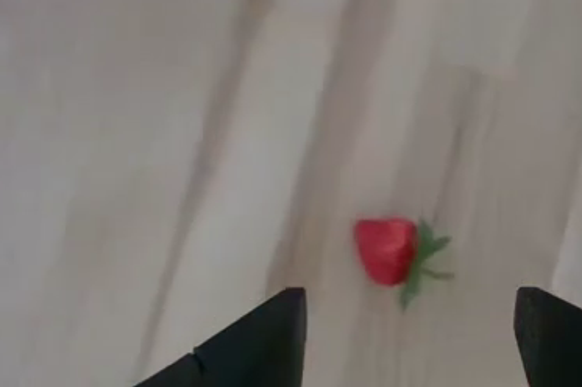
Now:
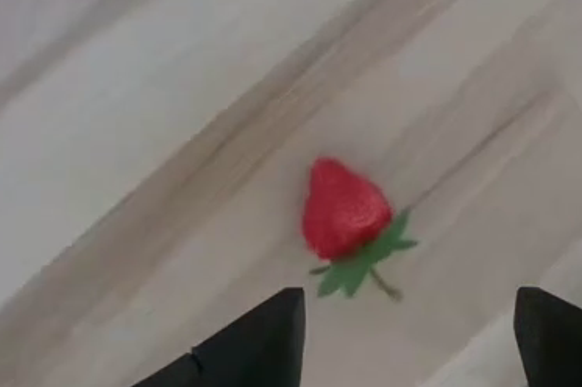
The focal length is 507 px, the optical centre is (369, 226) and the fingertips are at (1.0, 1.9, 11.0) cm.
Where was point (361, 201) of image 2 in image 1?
[390, 232]
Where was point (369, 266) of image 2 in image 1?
[422, 269]
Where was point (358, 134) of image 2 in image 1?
[369, 191]
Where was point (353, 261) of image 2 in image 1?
[411, 273]
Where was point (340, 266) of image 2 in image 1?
[407, 282]
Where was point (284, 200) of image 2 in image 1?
[350, 259]
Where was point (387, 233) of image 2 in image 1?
[422, 241]
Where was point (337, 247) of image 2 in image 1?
[395, 271]
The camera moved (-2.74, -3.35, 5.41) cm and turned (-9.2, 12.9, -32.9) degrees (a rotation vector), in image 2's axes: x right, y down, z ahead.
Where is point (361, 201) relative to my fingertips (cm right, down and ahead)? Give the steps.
Match in image 1: (390, 232)
Lens distortion: small
With the camera's turn undone = (390, 232) rotated by (9.2, -12.9, 32.9) degrees = (297, 132)
Shift in y = 132 - 201 = -69 px
Pixels from centre = 132 - 226 = -94 px
Depth = (focal length * move down - pixels from centre * move ahead) / shift = (507 * (-3.35) - (-94) * 5.41) / (-69) = (-1698.45 - (-508.54)) / (-69) = -1189.91 / (-69) = 17.2 cm
Right of the camera = (x - centre x) * depth / focal length = (361 - 369) * 17.2 / 507 = -0.3 cm
Down from the camera = (y - centre y) * depth / focal length = (201 - 226) * 17.2 / 507 = -0.8 cm
From the fingertips = (right, down, depth) - fingertips = (-0.3, -0.8, 17.2) - (1.0, 1.9, 11.0) = (-1.3, -2.7, 6.2) cm
Between the fingers? no
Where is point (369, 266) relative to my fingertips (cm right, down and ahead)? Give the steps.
Match in image 1: (422, 269)
Lens distortion: small
With the camera's turn undone = (422, 269) rotated by (9.2, -12.9, 32.9) degrees = (304, 181)
Shift in y = 181 - 266 = -85 px
Pixels from centre = 181 - 226 = -45 px
Depth = (focal length * move down - pixels from centre * move ahead) / shift = (507 * (-3.35) - (-45) * 5.41) / (-85) = (-1698.45 - (-243.45)) / (-85) = -1455 / (-85) = 17.1 cm
Right of the camera = (x - centre x) * depth / focal length = (369 - 369) * 17.1 / 507 = 0.0 cm
Down from the camera = (y - centre y) * depth / focal length = (266 - 226) * 17.1 / 507 = 1.3 cm
From the fingertips = (right, down, depth) - fingertips = (0.0, 1.3, 17.1) - (1.0, 1.9, 11.0) = (-1.0, -0.6, 6.1) cm
Between the fingers? no
